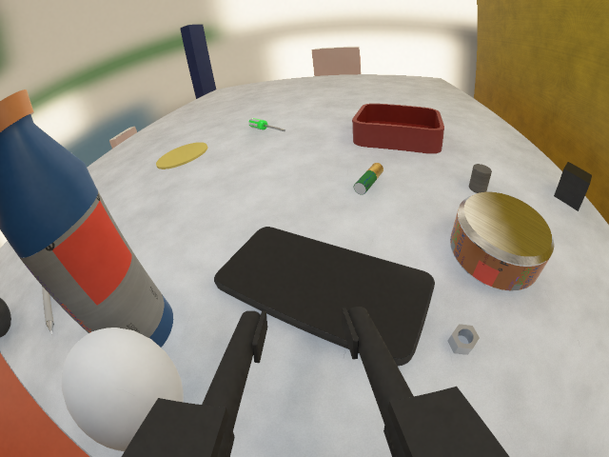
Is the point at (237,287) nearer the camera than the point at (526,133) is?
yep
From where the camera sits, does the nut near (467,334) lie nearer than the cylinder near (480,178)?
yep
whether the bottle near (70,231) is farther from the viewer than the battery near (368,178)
nope
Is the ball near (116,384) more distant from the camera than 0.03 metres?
yep
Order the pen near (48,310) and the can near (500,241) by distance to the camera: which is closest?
the can
